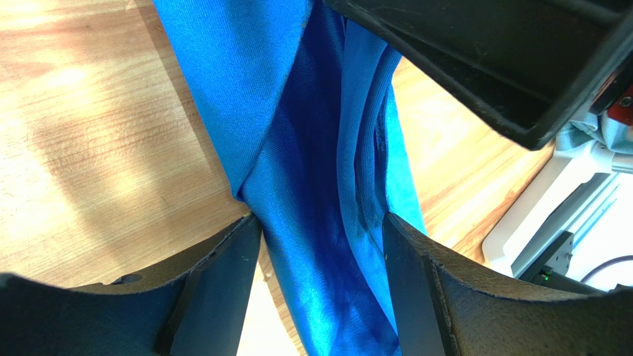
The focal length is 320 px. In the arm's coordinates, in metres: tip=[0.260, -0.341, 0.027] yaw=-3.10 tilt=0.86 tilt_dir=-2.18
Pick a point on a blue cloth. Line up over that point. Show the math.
Blue cloth: at (287, 67)
Spot straight below the gripper: (310, 217)
Offset right in the picture ≈ -0.016 m
Offset up in the picture ≈ 0.067 m
Picture right, in the arm's axes = (cos(yaw), sin(yaw)) = (cos(-3.10), sin(-3.10)) = (-0.999, -0.042)
Picture up, in the arm's axes = (-sin(yaw), cos(yaw)) = (0.042, -0.999)
Move = offset right × picture right + offset up × picture up = -0.016 × (-0.999, -0.042) + 0.067 × (0.042, -0.999) = (0.019, -0.066) m
Target = tip + move = (0.260, -0.341) + (0.019, -0.066) = (0.279, -0.407) m
Length of the move = √(0.019² + (-0.066)²) = 0.069 m
Lined up to begin with (within 0.02 m)? 0.069 ≥ 0.02, so no
